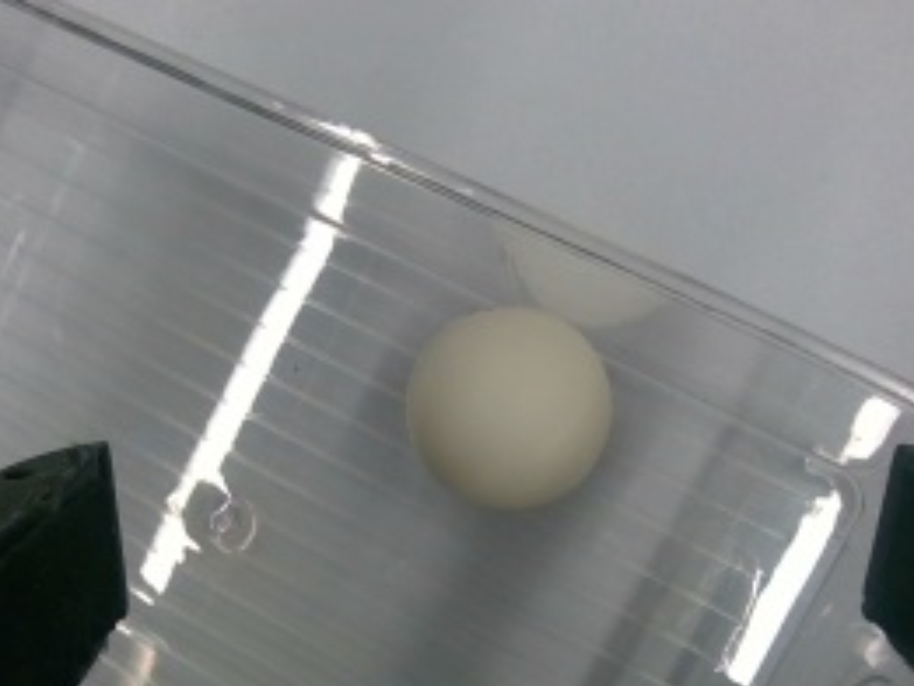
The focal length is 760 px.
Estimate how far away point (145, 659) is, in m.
0.196
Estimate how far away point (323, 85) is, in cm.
18.4
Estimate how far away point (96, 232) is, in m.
0.193
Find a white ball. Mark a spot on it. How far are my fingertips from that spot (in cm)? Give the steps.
Where the fingertips would meet: pixel (492, 470), depth ≈ 11.4 cm
White ball: pixel (506, 393), depth ≈ 13.7 cm
Forward = object depth − fingertip depth = 13.7 − 11.4 = 2.3 cm
Right of the fingertips ≈ 0.5 cm
Down from the fingertips ≈ -1.2 cm
Distance = √(forward² + right² + down²) = √(2.3² + 0.5² + (-1.2)²) = 2.6 cm
